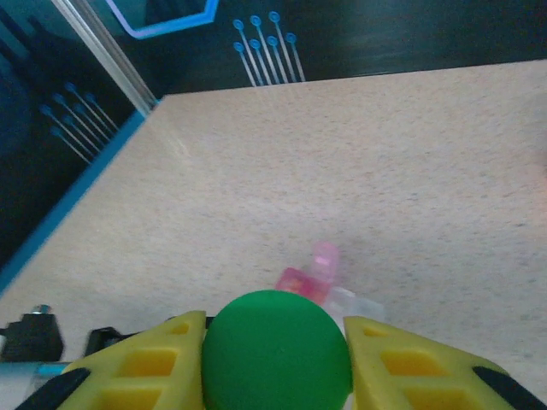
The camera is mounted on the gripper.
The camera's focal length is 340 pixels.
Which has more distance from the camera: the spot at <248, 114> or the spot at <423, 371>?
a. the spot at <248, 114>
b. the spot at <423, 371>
a. the spot at <248, 114>
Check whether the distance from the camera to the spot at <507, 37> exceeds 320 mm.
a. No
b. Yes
b. Yes
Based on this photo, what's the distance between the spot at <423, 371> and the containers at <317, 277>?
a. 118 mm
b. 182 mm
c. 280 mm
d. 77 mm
c. 280 mm
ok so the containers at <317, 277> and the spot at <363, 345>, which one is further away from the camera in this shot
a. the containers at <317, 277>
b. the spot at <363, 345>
a. the containers at <317, 277>
